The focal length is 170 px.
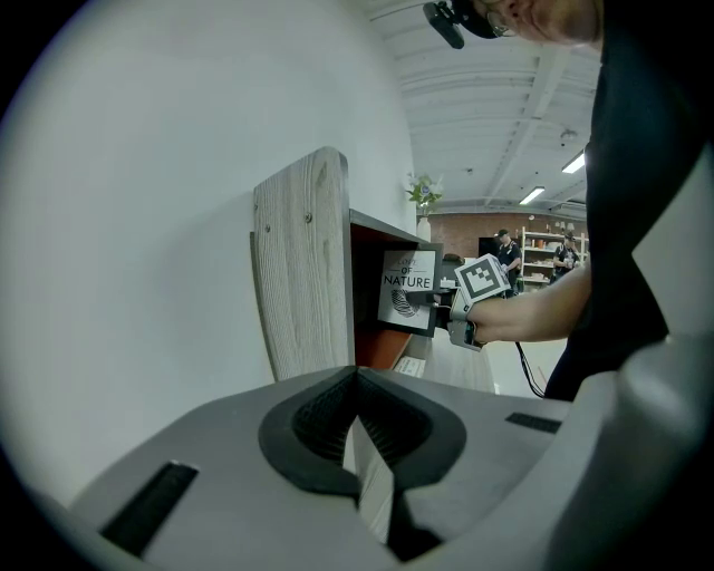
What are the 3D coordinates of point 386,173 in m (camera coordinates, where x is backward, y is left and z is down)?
(-0.521, -0.102, -0.393)

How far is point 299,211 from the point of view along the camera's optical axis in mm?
132

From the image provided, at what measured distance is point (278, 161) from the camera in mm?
189

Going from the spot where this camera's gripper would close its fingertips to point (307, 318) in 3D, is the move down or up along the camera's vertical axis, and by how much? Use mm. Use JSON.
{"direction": "up", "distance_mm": 23}

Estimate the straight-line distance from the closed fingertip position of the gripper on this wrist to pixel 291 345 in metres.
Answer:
0.101

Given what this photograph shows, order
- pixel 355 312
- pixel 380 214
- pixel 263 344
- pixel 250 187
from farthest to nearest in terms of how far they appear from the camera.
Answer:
1. pixel 380 214
2. pixel 355 312
3. pixel 263 344
4. pixel 250 187

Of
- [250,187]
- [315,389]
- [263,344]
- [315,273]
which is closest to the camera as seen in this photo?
[315,389]

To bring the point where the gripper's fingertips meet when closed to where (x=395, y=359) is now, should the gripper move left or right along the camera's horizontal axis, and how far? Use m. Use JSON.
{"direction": "right", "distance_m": 0.059}

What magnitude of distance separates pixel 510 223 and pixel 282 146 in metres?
5.532

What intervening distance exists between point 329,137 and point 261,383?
0.438 metres

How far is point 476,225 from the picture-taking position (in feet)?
12.939

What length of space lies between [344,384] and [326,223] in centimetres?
11.0

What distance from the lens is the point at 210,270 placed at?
14.0 centimetres

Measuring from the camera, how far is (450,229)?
4.342 m

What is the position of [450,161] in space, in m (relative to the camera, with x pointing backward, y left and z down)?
(-2.356, -1.640, -2.206)

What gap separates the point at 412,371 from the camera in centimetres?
61.3

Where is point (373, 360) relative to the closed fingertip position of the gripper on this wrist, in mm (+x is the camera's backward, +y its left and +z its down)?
(-165, -19, 76)

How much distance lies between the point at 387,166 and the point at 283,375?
669 mm

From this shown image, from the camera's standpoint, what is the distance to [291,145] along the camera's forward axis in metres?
0.201

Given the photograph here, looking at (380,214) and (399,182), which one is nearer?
(380,214)

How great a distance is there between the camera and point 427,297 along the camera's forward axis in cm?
31.8

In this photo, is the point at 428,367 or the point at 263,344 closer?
the point at 263,344

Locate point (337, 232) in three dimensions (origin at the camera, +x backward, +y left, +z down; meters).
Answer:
(-0.117, 0.014, -0.038)

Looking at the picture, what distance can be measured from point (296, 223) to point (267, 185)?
0.223 feet

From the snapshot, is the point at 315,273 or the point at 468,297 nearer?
the point at 315,273

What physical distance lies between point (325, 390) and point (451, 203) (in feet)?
17.358

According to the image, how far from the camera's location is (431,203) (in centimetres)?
62.0
